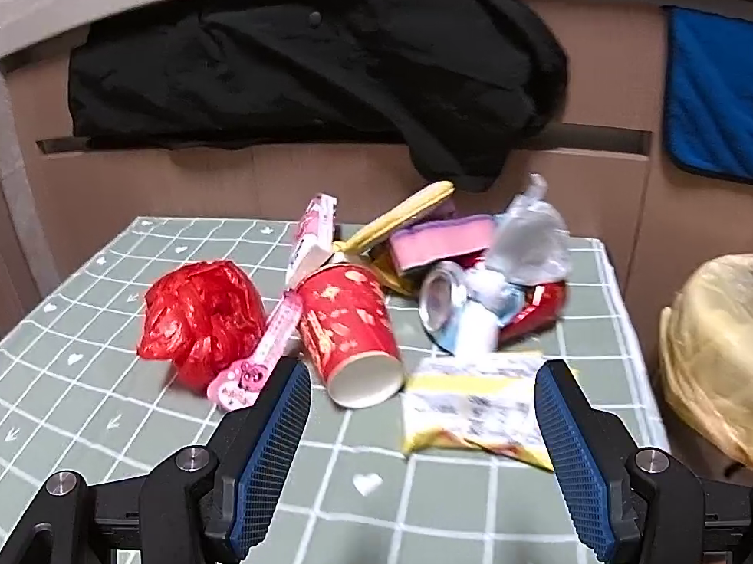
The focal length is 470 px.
1. If the robot pushed the yellow packet at column 475, row 404 sideways toward the red paper cup, would it push to the left or right, as seen by the camera?
left
2. Which way should I push the red paper cup to get it farther from the yellow packet at column 475, row 404: left or right, from the camera's view?
left
